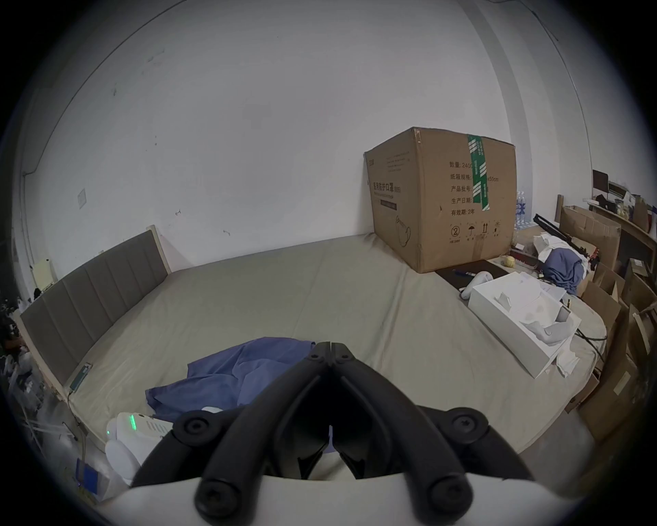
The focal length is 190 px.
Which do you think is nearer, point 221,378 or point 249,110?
point 221,378

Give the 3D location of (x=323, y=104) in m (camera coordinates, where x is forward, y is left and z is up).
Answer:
(0.885, 0.025, 0.920)

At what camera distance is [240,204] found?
1.077 metres

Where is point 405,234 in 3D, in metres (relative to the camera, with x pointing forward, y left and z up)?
(0.724, -0.304, 0.115)

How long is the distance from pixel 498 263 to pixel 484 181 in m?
0.335

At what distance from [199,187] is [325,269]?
97.0cm

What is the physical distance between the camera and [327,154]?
1.014 metres

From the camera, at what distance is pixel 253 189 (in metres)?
1.050

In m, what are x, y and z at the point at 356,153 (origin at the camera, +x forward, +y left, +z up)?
(1.022, -0.166, 0.644)

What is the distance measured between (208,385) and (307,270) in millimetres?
569

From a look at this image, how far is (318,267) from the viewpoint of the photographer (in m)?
0.813

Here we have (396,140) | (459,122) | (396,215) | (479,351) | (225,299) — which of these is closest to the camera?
(479,351)

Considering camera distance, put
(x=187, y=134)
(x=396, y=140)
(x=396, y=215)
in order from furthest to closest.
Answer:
1. (x=187, y=134)
2. (x=396, y=215)
3. (x=396, y=140)

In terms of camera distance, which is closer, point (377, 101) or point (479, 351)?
point (479, 351)

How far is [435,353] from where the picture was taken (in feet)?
1.098

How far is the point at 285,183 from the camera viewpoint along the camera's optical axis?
1060 millimetres

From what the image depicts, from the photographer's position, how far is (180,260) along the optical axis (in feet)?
3.798

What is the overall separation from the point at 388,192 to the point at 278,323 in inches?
27.54

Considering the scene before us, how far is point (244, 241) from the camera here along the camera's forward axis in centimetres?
116.4

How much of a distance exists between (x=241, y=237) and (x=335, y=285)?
794 millimetres

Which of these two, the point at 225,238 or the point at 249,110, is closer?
the point at 249,110

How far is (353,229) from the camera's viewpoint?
1.202m

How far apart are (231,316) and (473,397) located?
661mm
